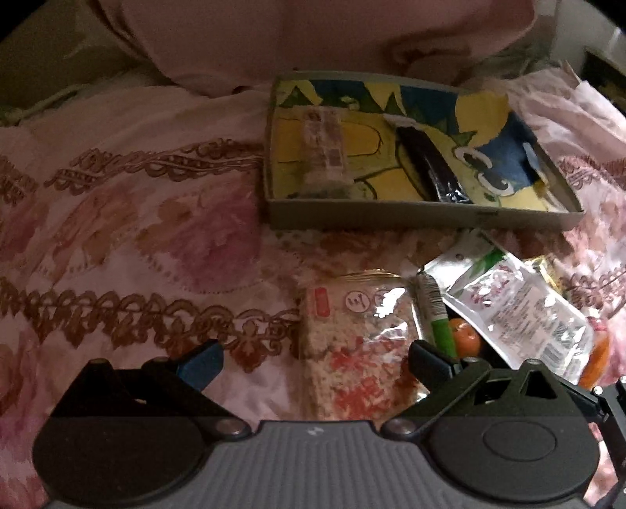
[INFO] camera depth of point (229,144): 26.7 centimetres
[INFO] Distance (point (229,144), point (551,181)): 39.3 centimetres
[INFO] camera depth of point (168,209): 22.5 centimetres
